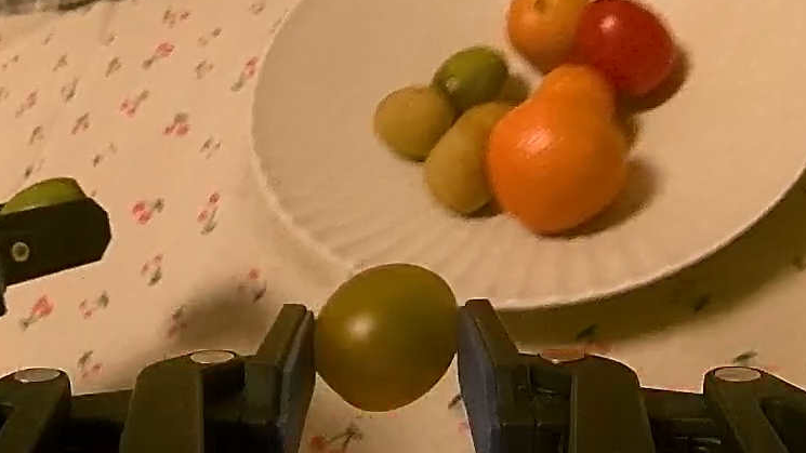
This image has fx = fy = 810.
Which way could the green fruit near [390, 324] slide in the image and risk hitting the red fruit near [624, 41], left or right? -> right
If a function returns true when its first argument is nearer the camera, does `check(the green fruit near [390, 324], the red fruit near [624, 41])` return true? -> yes
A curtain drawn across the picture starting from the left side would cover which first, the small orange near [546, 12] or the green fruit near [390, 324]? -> the green fruit
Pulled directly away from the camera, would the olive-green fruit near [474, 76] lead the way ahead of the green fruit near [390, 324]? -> yes
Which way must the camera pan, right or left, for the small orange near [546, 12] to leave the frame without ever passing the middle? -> left
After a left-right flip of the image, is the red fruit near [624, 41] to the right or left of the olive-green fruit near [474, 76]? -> left
